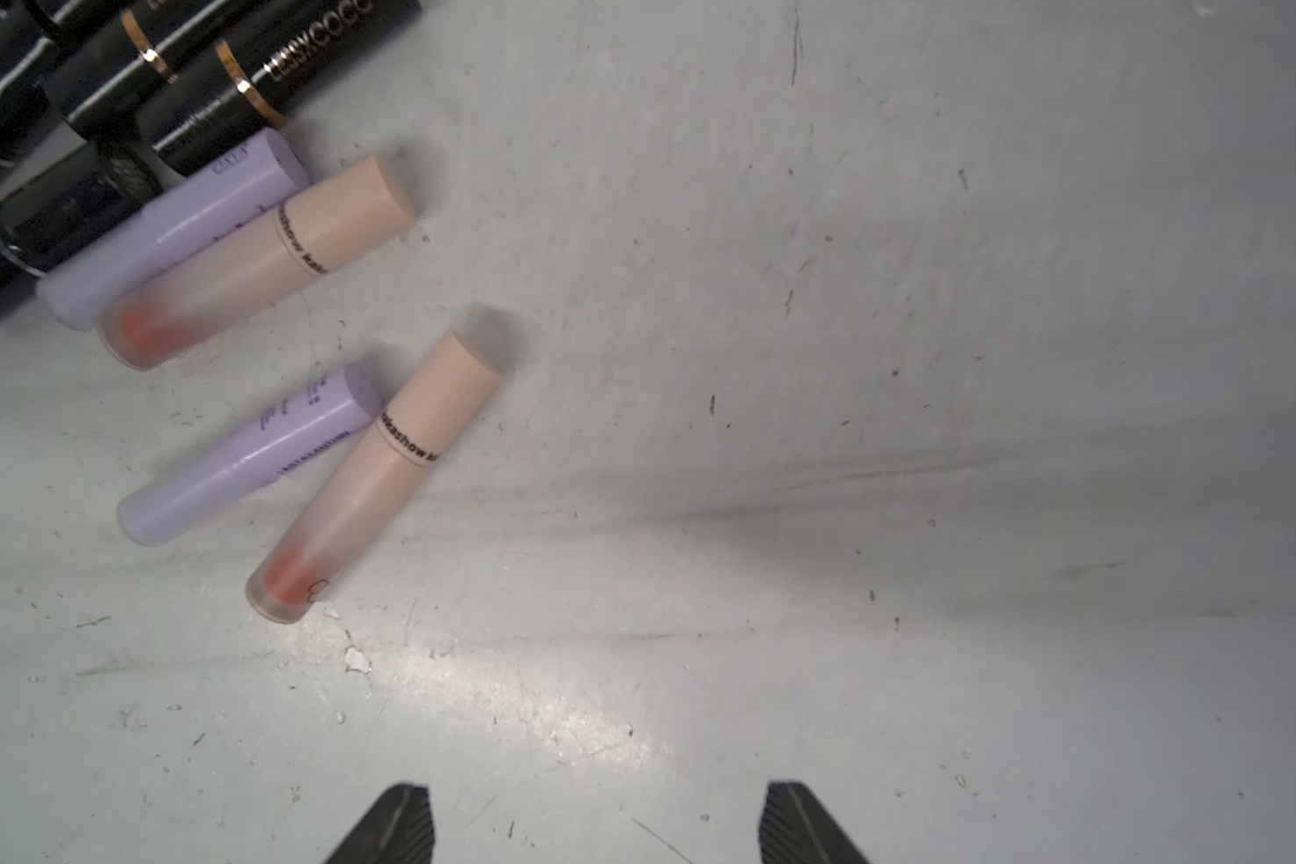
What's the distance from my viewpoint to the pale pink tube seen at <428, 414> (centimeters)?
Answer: Its depth is about 16.5 cm.
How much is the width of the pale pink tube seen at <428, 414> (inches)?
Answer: 0.8 in or so.
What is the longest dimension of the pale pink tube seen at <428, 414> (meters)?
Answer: It measures roughly 0.094 m.
